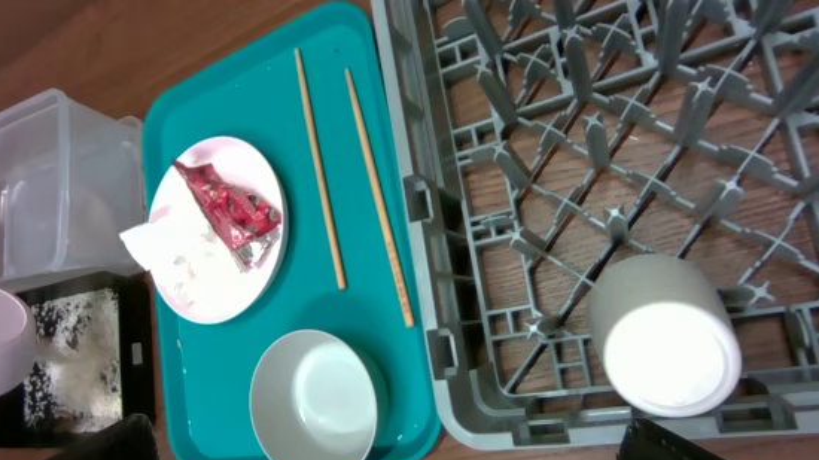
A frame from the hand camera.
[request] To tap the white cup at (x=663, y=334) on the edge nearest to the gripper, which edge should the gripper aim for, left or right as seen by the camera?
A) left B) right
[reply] A
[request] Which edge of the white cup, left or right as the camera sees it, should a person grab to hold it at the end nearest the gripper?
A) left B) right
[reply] A
